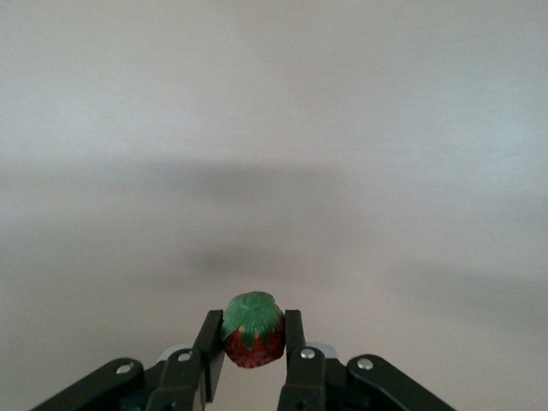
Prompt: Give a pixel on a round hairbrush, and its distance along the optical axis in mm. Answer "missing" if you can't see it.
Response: missing

Prompt: What's the range from the camera to the point at x=443, y=267? Use a full sentence.
Response: The point at x=443, y=267 appears at a camera distance of 287 millimeters.

Prompt: From the strawberry at x=253, y=340, how far is the point at x=201, y=355? Use a full sentence. Answer "missing" if you can't see it.
Response: The distance from the strawberry at x=253, y=340 to the point at x=201, y=355 is 25 millimeters.

Prompt: For the point at x=26, y=158 and the point at x=437, y=273, whose distance to the camera is larger? Use a full sentence.
Response: Between the point at x=26, y=158 and the point at x=437, y=273, the more distant from the lens is the point at x=26, y=158.

